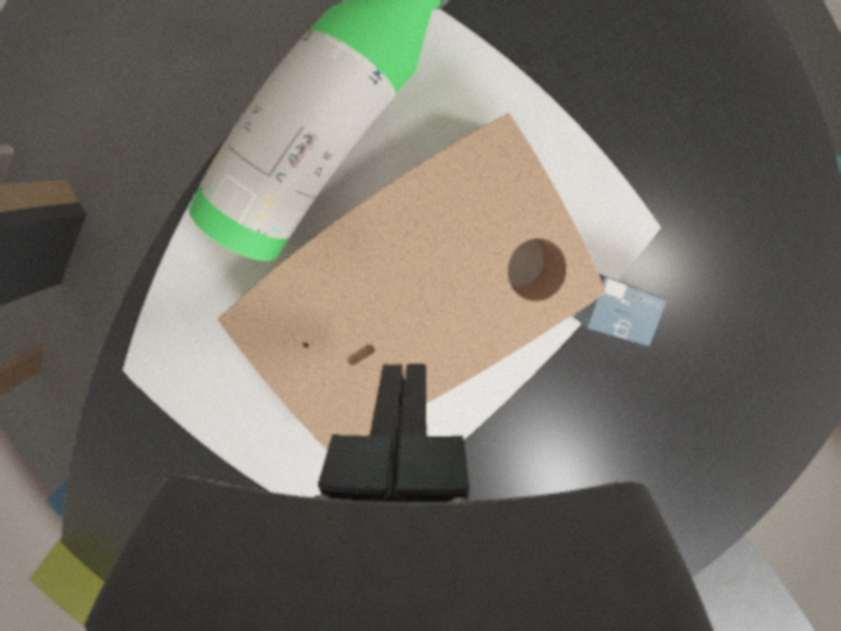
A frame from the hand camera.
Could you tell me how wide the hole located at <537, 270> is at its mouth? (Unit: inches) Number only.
1.4
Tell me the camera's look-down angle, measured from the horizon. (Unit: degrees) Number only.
73
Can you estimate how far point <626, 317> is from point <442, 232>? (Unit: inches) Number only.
5.5
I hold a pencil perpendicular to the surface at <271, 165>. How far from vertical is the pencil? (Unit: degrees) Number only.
22
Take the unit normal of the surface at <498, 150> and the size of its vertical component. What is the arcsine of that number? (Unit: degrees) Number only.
90
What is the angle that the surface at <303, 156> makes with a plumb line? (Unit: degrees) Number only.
47
